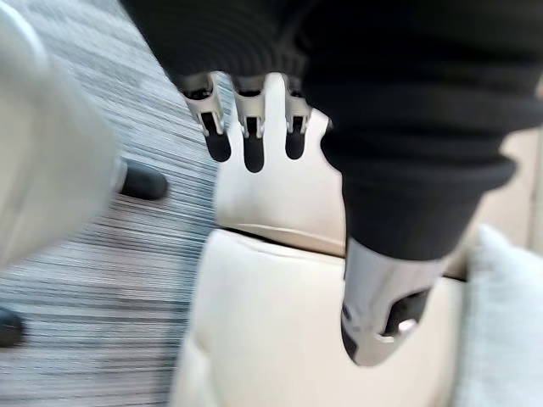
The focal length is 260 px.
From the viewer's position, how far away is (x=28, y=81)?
0.482 feet

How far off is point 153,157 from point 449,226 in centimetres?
60.3

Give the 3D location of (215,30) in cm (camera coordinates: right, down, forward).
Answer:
(-1.5, -4.2, 6.1)

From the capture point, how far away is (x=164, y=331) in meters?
0.574

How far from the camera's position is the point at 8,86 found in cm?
13.6

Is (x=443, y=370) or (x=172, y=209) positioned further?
(x=172, y=209)

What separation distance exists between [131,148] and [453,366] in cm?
69.5

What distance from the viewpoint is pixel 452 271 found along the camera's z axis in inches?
15.67

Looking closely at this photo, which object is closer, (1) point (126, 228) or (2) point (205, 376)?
(2) point (205, 376)

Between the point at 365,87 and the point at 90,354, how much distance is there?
2.197 ft

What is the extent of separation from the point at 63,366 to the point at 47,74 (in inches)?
22.04

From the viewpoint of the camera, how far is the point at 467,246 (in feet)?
1.329

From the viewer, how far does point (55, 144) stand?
0.583ft

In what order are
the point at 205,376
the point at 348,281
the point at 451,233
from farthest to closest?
the point at 205,376, the point at 348,281, the point at 451,233

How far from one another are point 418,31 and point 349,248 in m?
0.054

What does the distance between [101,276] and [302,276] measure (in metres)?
0.459

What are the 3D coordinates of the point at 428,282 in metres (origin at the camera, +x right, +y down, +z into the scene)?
(0.041, 0.020, 0.071)

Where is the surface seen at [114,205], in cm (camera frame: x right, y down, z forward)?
(-33.9, -1.0, 52.9)

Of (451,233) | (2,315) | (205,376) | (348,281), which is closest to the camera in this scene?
(451,233)

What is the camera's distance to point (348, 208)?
0.071 m

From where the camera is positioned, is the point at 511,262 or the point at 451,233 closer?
the point at 451,233

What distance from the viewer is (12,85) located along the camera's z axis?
0.137m

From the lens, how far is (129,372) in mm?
538
